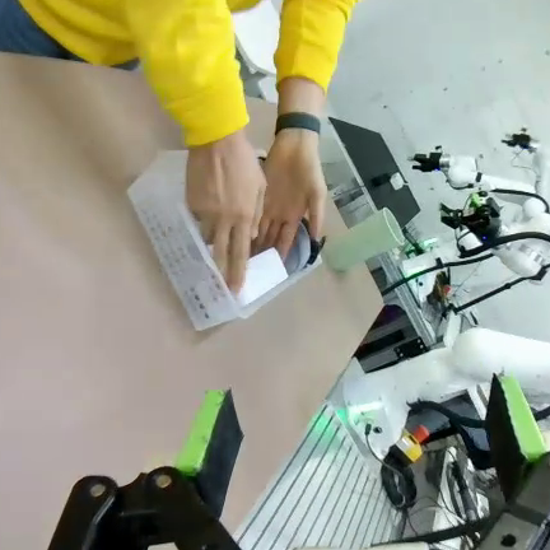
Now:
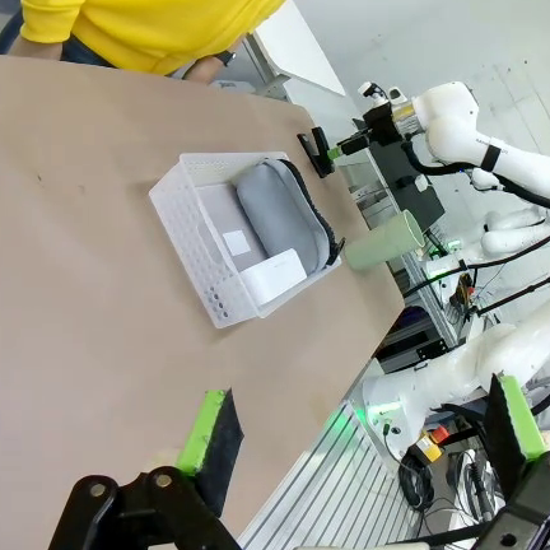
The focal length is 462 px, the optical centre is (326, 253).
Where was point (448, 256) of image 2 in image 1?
[425, 254]
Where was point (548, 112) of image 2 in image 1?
[523, 111]
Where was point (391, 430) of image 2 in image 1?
[373, 430]
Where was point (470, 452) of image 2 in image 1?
[452, 450]
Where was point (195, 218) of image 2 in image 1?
[175, 217]
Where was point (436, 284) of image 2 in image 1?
[412, 282]
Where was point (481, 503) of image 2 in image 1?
[465, 501]
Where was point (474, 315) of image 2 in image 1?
[451, 312]
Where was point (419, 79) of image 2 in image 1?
[394, 78]
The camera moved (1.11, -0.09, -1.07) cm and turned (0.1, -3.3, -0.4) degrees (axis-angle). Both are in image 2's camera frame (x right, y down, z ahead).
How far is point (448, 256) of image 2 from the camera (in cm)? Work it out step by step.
Match in image 1: (425, 254)
Lens distortion: small
Corrected for the turn = (425, 254) rotated by (-0.1, 3.3, 0.4) degrees = (453, 256)
Parallax in x = 453 − 448 = 5 px, too small to triangulate
Depth ≈ 226.6 cm
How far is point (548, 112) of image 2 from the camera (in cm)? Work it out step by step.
Match in image 1: (523, 111)
Lens distortion: too large to triangulate
Depth ≈ 255.7 cm
